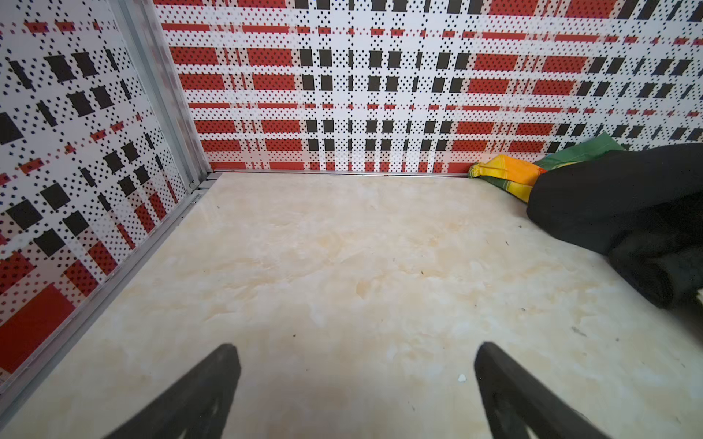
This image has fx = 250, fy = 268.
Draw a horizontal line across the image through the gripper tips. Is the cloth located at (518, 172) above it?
Yes
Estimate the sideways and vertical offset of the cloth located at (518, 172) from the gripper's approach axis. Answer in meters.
right 0.268, down 0.031
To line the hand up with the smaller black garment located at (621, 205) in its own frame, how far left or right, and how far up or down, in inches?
right 12.5, down 1.2
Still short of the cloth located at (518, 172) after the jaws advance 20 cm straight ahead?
Yes
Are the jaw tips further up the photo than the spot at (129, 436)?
Yes
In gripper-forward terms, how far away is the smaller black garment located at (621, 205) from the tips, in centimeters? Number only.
20.2
